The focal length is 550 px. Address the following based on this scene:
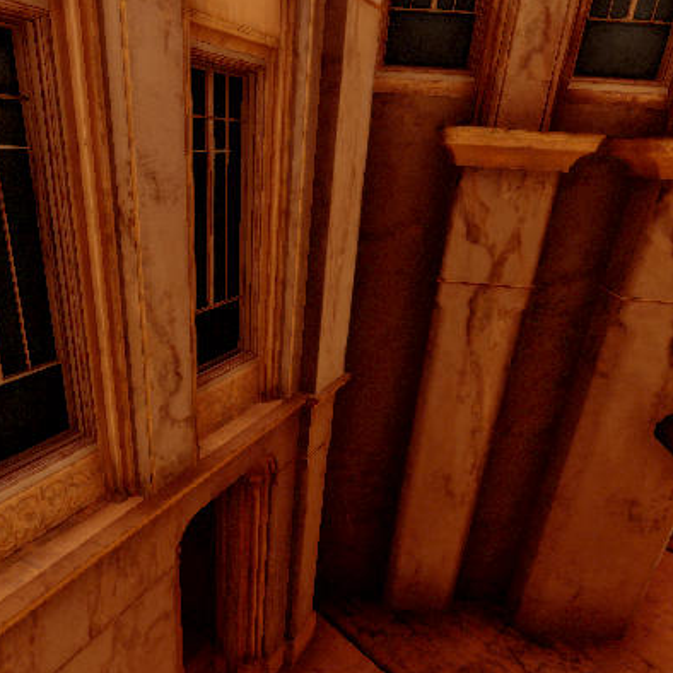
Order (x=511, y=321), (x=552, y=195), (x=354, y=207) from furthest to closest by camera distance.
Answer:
(x=511, y=321)
(x=552, y=195)
(x=354, y=207)

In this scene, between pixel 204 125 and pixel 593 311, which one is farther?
pixel 593 311

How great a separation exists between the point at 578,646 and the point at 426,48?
922 cm

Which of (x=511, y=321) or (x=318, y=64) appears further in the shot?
(x=511, y=321)

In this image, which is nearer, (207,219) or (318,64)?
(207,219)

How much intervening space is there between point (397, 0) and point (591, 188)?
3256 mm

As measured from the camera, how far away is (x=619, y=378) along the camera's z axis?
7546 millimetres

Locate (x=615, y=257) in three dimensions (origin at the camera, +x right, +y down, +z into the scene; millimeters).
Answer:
(3547, -956, 7548)

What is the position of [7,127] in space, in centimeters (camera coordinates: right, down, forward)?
(-189, -118, 314)

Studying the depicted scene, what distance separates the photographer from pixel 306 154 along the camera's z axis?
5.47 meters

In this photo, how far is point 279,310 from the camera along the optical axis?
5.79 m

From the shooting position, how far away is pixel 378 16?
5811mm

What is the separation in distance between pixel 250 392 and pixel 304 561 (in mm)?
3065

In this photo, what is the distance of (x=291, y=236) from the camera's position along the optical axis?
558 centimetres

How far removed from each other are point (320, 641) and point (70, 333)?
7.00m

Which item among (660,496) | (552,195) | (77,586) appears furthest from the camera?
(660,496)

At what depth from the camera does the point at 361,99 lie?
230 inches

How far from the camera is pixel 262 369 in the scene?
19.7 feet

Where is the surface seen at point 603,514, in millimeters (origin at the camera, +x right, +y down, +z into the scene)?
(3955, 2707, 8240)

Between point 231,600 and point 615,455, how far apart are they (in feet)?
18.8

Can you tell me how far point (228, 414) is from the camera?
5535 mm

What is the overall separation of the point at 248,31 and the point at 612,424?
259 inches

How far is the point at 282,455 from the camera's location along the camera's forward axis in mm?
6381
